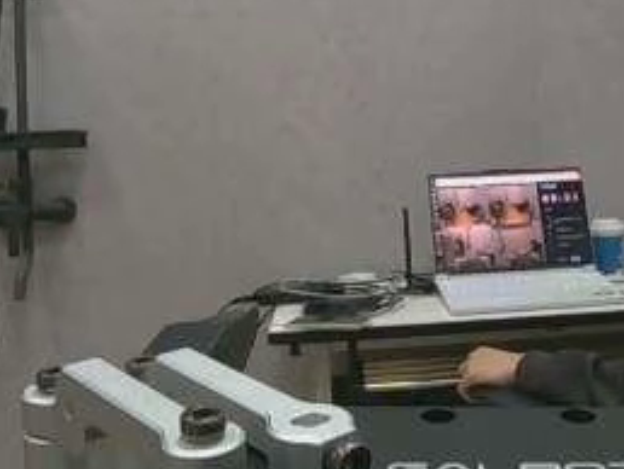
viewer distance to pixel [591, 310]: 5.7 feet.
viewer distance to pixel [252, 250]: 7.5 feet.
pixel [494, 250] camera depth: 6.7 feet.
pixel [518, 192] distance to camera: 6.8 feet.
pixel [20, 114] observed depth: 7.2 feet.
measured depth of pixel [337, 211]: 7.4 feet.
